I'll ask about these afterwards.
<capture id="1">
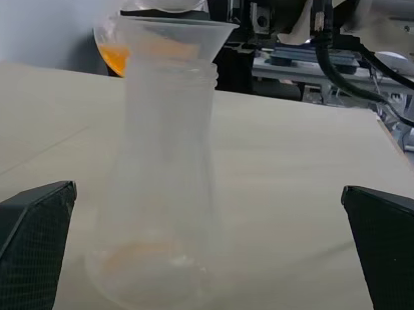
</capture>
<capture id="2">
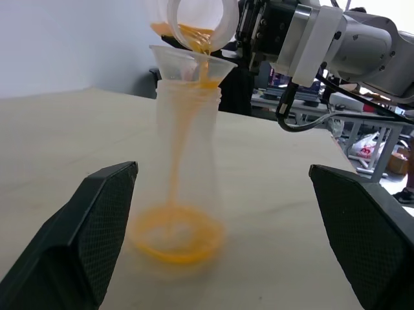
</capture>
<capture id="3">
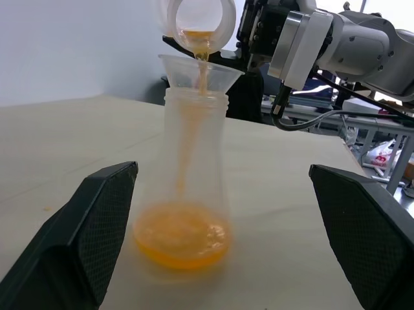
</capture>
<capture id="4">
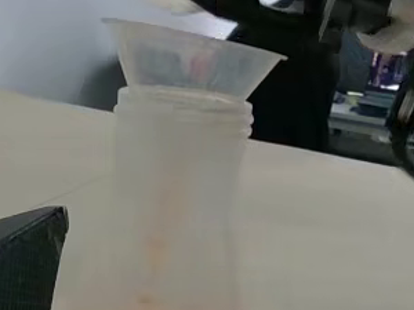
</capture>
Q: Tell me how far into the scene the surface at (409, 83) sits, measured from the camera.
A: 21.2 cm
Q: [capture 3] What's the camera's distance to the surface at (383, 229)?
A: 6.2 cm
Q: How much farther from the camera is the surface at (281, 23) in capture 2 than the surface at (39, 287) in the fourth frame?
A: 10.0 cm
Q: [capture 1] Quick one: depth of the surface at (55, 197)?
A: 8.7 cm
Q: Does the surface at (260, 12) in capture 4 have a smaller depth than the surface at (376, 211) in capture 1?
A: no
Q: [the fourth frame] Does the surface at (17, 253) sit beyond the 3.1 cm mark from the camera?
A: yes
